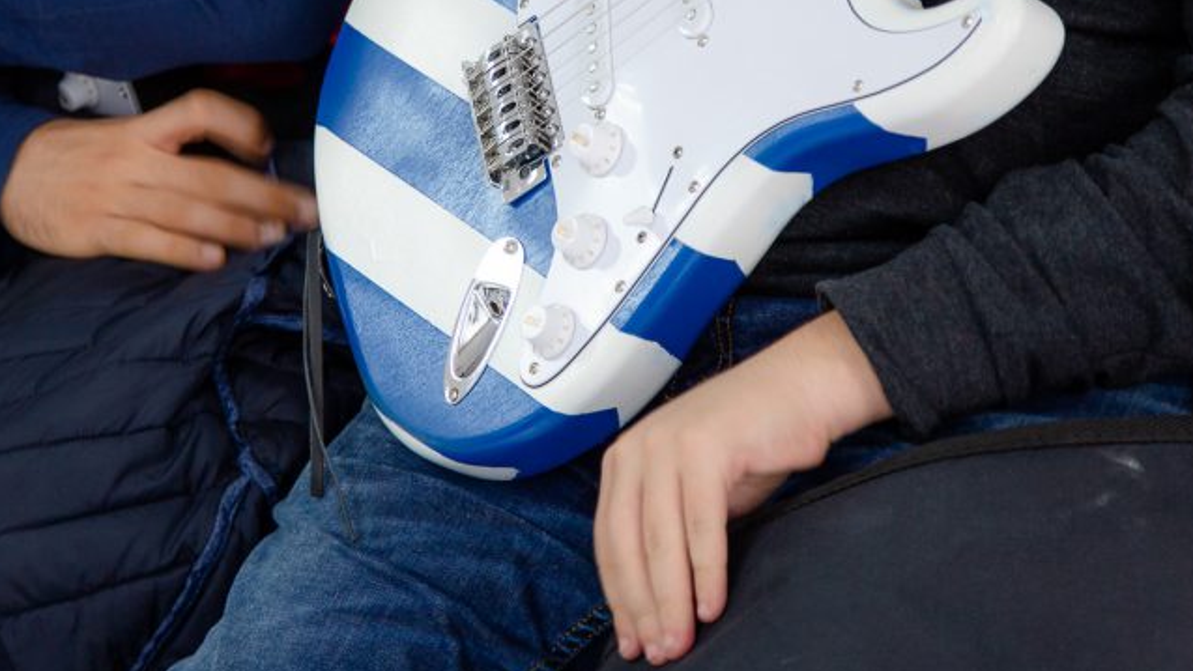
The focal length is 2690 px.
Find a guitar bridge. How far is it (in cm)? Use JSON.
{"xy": [515, 111], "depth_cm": 114.4}
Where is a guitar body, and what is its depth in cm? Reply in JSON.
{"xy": [653, 64], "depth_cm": 111.9}
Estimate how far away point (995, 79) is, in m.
1.04
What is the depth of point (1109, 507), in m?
0.95
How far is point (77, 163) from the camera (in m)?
1.34
